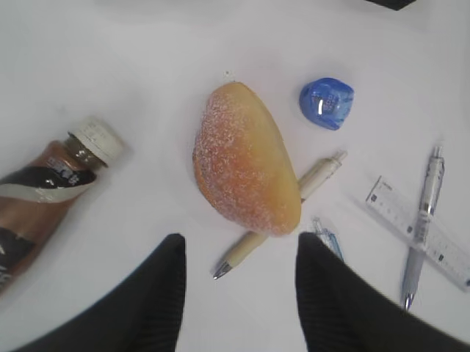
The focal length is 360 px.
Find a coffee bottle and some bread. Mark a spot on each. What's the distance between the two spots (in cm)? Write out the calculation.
Coffee bottle: at (44, 190), depth ≈ 20.9 cm
Bread: at (247, 158), depth ≈ 22.0 cm
Offset across the image ≈ 11.8 cm
Depth offset = 22.0 - 20.9 = 1.1 cm
Straight-line distance = √(offset across the image² + depth offset²) = √(11.8² + 1.1²) = 11.9 cm
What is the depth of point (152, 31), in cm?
26.4
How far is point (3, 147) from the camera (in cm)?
24.4
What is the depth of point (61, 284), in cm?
25.5
